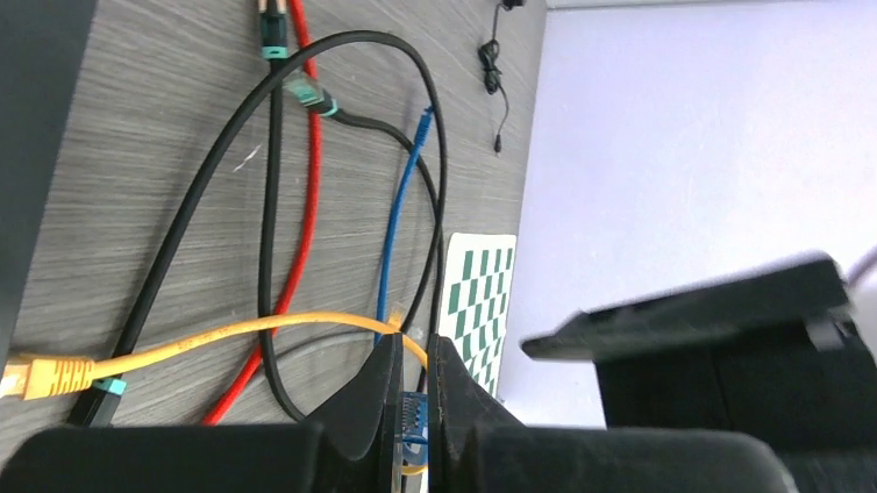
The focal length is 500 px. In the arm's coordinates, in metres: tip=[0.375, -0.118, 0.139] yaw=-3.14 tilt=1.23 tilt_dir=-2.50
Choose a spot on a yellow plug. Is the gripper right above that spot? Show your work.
Yellow plug: at (37, 374)
Going straight down, the gripper lands at: (115, 290)
Gap right in the picture ≈ -0.042 m
Gap up in the picture ≈ -0.015 m
Picture right, in the arm's axes = (cos(yaw), sin(yaw)) = (cos(-3.14), sin(-3.14)) = (-1.000, -0.002)
Picture up, in the arm's axes = (-sin(yaw), cos(yaw)) = (0.002, -1.000)
Move = gap right × picture right + gap up × picture up = -0.042 × (-1.000, -0.002) + (-0.015) × (0.002, -1.000) = (0.042, 0.015) m
New position = tip + move = (0.375, -0.118) + (0.042, 0.015) = (0.417, -0.103) m
Distance to move = √(0.042² + 0.015²) = 0.045 m
Lined up (within 0.02 m)? 0.045 ≥ 0.02, so no
